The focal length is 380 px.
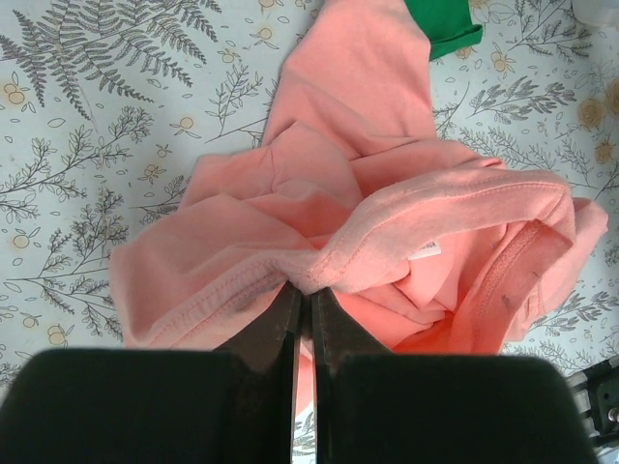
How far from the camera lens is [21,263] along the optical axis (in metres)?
0.248

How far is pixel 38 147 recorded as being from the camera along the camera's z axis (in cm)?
24.6

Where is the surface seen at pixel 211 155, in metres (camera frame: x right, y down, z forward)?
(-0.072, -0.059, 0.268)

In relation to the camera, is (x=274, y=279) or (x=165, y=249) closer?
(x=274, y=279)

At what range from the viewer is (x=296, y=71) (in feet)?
0.891

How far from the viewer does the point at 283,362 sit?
0.069 metres

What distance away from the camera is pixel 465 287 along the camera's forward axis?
24.3cm

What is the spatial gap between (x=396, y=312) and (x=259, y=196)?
0.116 meters

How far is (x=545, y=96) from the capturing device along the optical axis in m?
0.333

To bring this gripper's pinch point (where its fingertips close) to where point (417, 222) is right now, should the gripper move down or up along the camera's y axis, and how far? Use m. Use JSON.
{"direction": "up", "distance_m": 0.024}

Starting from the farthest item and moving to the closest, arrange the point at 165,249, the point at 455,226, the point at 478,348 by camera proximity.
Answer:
the point at 478,348 → the point at 165,249 → the point at 455,226

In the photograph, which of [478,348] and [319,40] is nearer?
[478,348]

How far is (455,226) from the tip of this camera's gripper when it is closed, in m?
0.066

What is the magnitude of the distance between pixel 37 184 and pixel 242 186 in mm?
135

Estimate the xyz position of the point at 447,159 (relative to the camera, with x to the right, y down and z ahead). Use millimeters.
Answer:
(100, -58, 278)

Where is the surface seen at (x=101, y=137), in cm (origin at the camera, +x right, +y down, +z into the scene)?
(-14.4, -6.8, 25.4)

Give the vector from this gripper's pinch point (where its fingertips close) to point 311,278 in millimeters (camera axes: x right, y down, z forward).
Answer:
(4, -5, -25)

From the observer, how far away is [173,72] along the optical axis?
263mm

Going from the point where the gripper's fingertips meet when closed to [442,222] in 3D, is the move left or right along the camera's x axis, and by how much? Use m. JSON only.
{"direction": "right", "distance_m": 0.056}

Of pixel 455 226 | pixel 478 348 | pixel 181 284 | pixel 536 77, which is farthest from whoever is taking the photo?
pixel 536 77

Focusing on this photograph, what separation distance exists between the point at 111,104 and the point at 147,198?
68 mm

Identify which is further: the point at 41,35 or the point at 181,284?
the point at 41,35

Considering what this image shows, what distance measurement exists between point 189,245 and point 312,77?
157mm

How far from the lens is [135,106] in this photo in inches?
10.17

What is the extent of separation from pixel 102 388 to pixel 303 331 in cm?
10.2

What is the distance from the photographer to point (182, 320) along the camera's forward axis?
5.61 inches

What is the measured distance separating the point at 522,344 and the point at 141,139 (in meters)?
0.364
